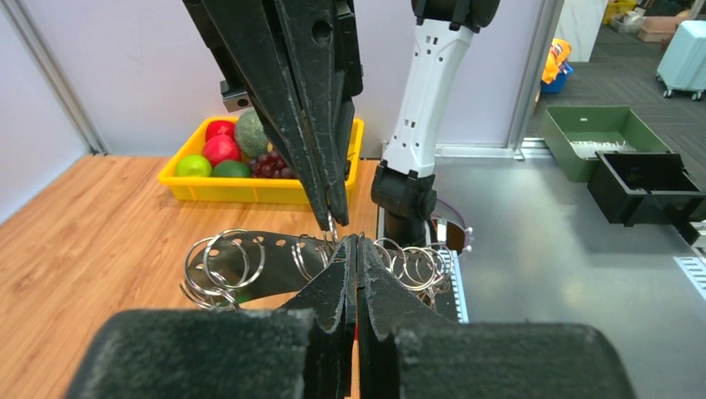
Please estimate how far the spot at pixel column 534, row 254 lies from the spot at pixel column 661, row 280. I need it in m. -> 0.178 meters
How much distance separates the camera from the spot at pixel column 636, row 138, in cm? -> 76.8 centimeters
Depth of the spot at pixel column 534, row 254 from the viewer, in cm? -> 57.4 centimeters
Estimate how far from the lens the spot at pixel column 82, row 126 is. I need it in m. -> 0.858 meters
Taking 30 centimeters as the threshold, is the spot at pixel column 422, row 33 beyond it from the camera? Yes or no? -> yes
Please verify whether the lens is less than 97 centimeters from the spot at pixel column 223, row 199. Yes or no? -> yes
